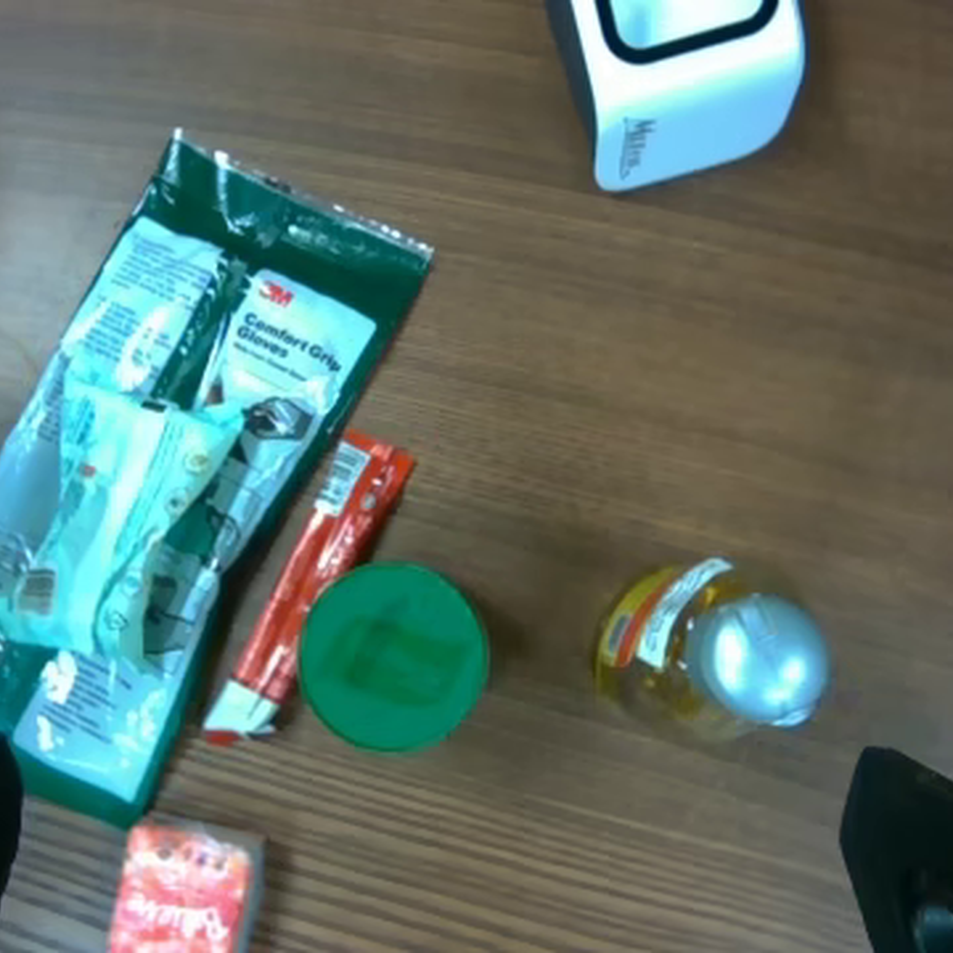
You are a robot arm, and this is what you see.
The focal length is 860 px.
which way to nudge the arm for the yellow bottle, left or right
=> right
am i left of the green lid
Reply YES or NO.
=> NO
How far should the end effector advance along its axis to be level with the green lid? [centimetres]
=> approx. 18 centimeters
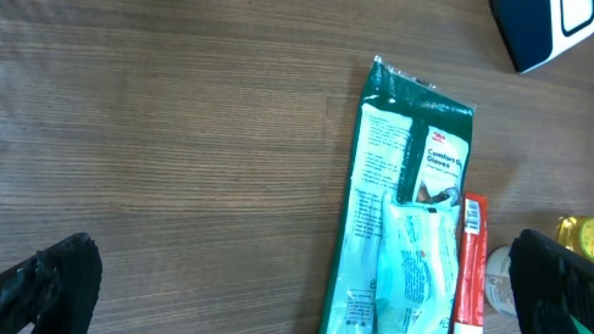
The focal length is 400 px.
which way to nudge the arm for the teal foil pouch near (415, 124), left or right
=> right
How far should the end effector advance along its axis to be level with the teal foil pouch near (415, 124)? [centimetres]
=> approx. 26 centimeters
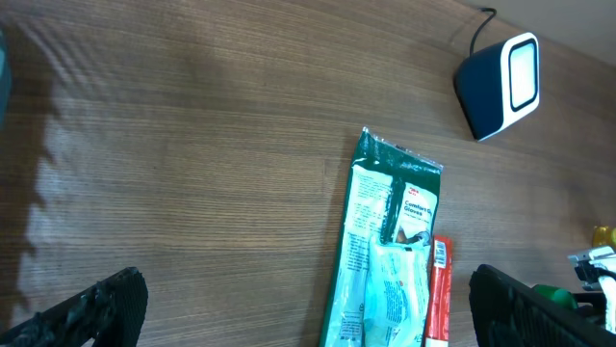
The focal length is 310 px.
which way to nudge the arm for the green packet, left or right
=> right
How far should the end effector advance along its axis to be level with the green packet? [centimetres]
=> approx. 26 centimeters
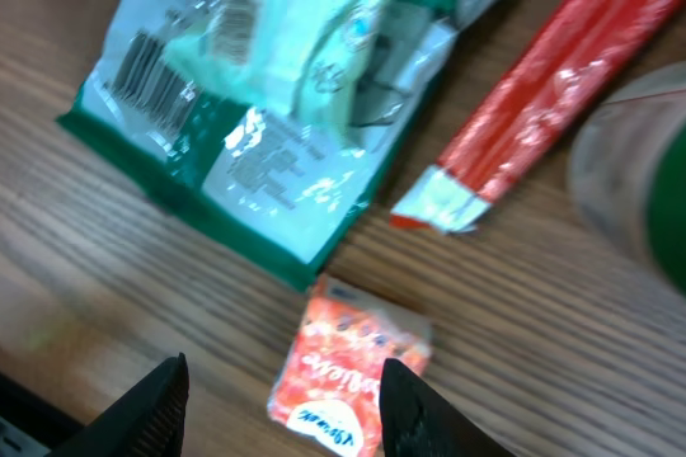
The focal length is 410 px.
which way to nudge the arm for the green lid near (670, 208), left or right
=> right
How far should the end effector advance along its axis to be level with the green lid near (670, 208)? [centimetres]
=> approx. 1 centimeter
